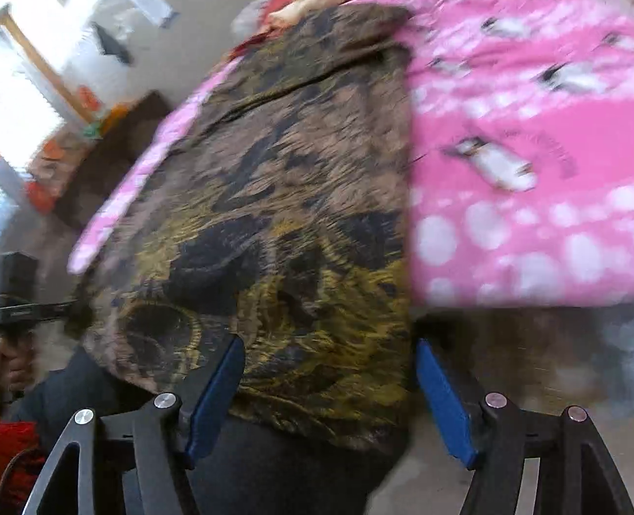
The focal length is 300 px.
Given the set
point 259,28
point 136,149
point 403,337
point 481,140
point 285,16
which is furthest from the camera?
point 136,149

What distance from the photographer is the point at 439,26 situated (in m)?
0.255

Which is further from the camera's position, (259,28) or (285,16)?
(259,28)

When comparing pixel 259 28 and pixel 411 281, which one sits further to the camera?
pixel 259 28

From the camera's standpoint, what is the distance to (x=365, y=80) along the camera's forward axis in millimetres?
211

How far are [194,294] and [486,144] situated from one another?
6.87 inches

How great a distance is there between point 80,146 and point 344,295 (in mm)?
2492

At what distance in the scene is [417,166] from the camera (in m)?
0.137

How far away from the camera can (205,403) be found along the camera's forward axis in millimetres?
71

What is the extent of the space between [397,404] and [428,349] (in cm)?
3.4

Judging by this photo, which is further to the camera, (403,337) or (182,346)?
(182,346)

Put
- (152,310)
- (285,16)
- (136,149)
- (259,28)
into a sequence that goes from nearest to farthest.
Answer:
(152,310), (285,16), (259,28), (136,149)

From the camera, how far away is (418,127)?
157mm

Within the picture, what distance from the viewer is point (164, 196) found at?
311 millimetres

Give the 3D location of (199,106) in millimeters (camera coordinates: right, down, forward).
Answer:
(-263, -337, 577)

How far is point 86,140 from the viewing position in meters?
1.657

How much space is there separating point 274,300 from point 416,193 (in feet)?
0.257

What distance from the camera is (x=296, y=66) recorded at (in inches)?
12.71

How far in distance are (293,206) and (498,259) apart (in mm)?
97

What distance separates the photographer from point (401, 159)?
0.133 m

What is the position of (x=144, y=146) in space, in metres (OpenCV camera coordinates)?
(-1.236, -0.791, 1.800)

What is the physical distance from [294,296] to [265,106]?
25.4 cm

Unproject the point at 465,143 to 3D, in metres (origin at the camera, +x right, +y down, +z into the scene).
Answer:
(0.079, -0.061, 0.139)
